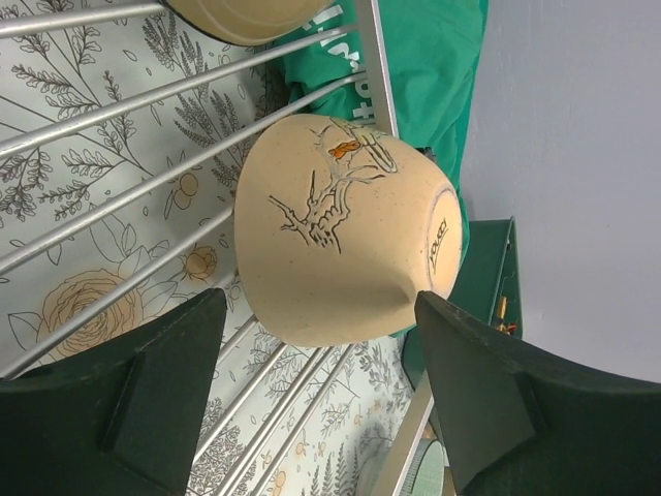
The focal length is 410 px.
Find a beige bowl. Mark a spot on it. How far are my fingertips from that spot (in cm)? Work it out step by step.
Where the fingertips would meet: pixel (318, 300), depth ≈ 14.9 cm
Beige bowl: pixel (347, 219), depth ≈ 13.5 cm
Forward = object depth - fingertip depth = 13.5 - 14.9 = -1.4 cm
Right of the fingertips ≈ 1.0 cm
Down from the fingertips ≈ -2.9 cm
Straight-line distance = sqrt(forward^2 + right^2 + down^2) = sqrt((-1.4)^2 + 1.0^2 + (-2.9)^2) = 3.4 cm
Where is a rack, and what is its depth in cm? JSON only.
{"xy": [39, 23], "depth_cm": 10.1}
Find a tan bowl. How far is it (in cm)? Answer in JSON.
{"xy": [244, 23], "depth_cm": 12.5}
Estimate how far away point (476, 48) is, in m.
0.271
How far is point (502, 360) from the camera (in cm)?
8.4
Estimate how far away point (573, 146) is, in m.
0.438
